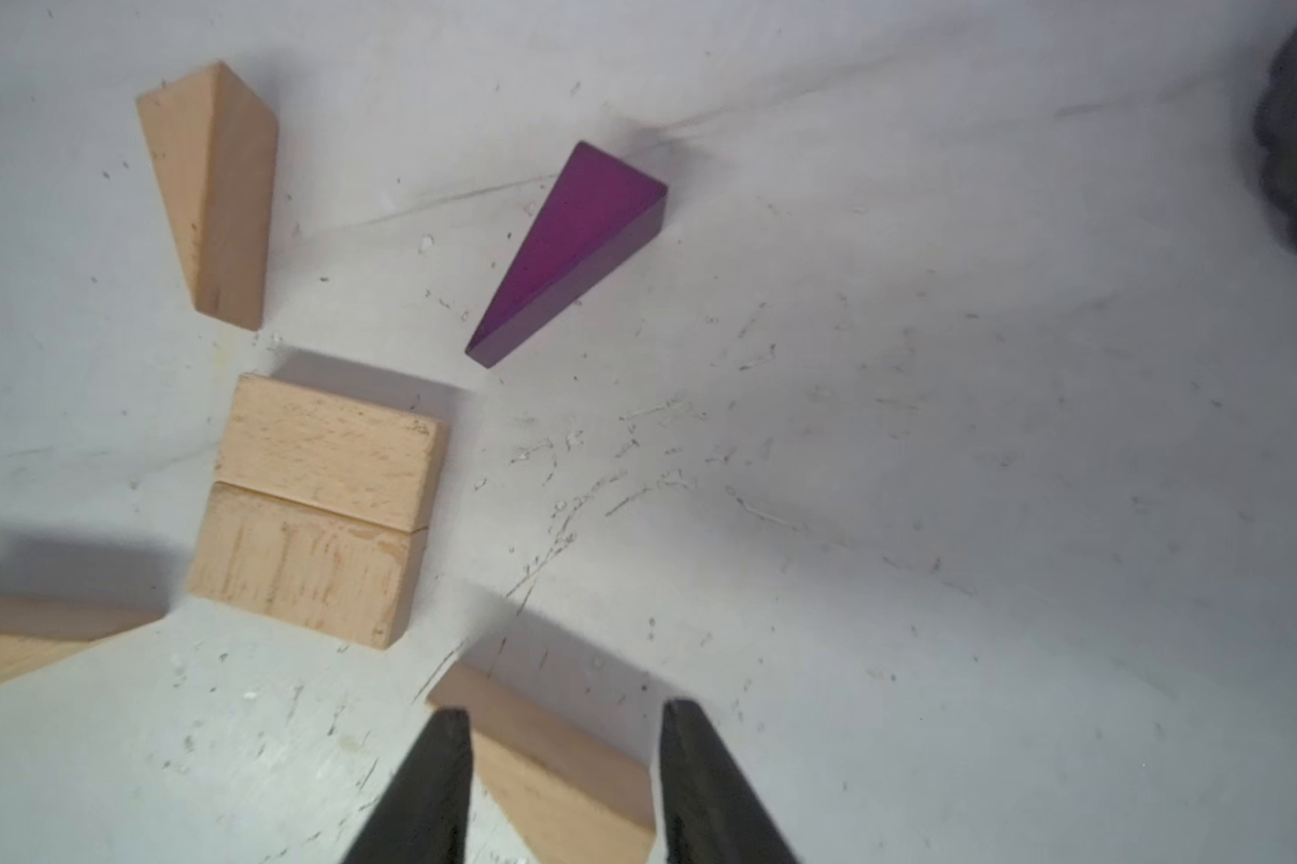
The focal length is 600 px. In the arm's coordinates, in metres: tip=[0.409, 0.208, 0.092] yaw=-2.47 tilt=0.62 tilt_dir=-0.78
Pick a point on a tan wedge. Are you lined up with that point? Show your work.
Tan wedge: pixel (567, 789)
Spot straight below the gripper: (587, 632)
Gap right in the picture ≈ -0.003 m
Gap up in the picture ≈ -0.028 m
Picture right, in the arm's axes = (cos(yaw), sin(yaw)) = (cos(-2.47), sin(-2.47)) = (-0.783, -0.622)
Picture up, in the arm's axes = (-sin(yaw), cos(yaw)) = (0.622, -0.783)
Move = gap right × picture right + gap up × picture up = -0.003 × (-0.783, -0.622) + (-0.028) × (0.622, -0.783) = (-0.015, 0.024) m
Target = tip + move = (0.409, 0.208) + (-0.015, 0.024) = (0.394, 0.232) m
Distance to move = √((-0.015)² + 0.024²) = 0.028 m
Lined up (within 0.02 m)? 0.028 ≥ 0.02, so no
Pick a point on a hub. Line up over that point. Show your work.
Hub: pixel (318, 502)
Spot straight below the gripper: (587, 632)
Gap right in the picture ≈ -0.075 m
Gap up in the picture ≈ 0.034 m
Picture right, in the arm's axes = (cos(yaw), sin(yaw)) = (cos(-2.47), sin(-2.47)) = (-0.783, -0.622)
Picture up, in the arm's axes = (-sin(yaw), cos(yaw)) = (0.622, -0.783)
Move = gap right × picture right + gap up × picture up = -0.075 × (-0.783, -0.622) + 0.034 × (0.622, -0.783) = (0.080, 0.020) m
Target = tip + move = (0.409, 0.208) + (0.080, 0.020) = (0.489, 0.228) m
Distance to move = √(0.080² + 0.020²) = 0.082 m
Lined up already (within 0.02 m)? 0.082 ≥ 0.02, so no
